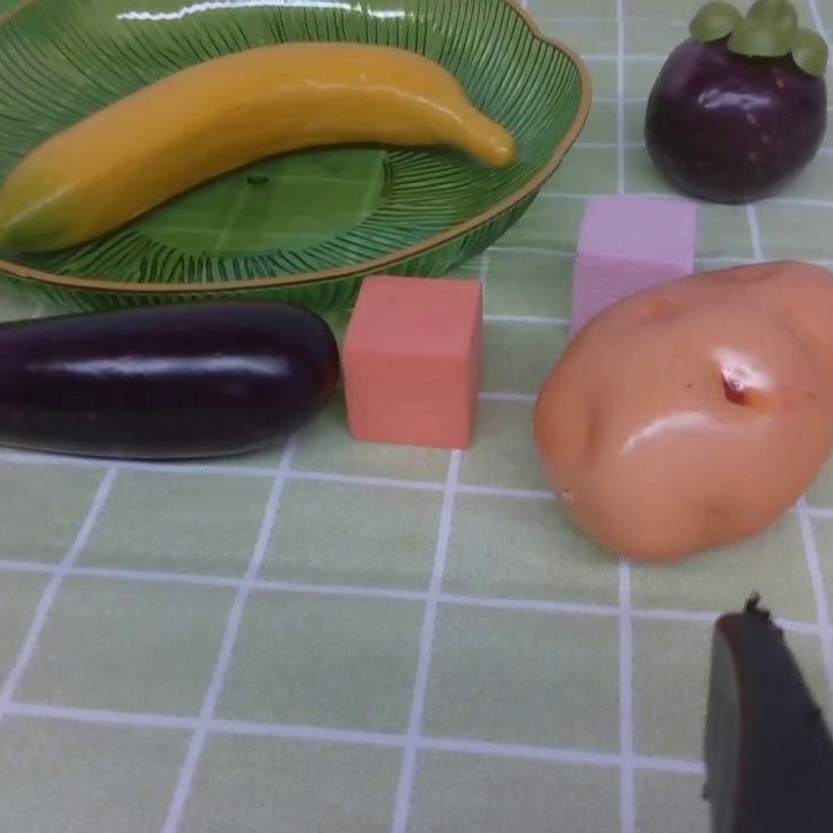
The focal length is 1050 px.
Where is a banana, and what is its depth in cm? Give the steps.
Location: (265, 102)
Opposite edges: (7, 176), (463, 92)
Size in pixels = sqrt((463 - 7)^2 + (176 - 92)^2) = 464 px
True size ≈ 15.7 cm
Depth = focal length * true size / size in pixels = 1050 * 15.7 / 464 = 35.5 cm
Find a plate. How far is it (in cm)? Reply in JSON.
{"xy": [317, 218], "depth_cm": 37.2}
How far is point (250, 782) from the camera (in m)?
0.225
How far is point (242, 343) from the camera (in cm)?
26.6
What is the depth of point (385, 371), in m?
0.274
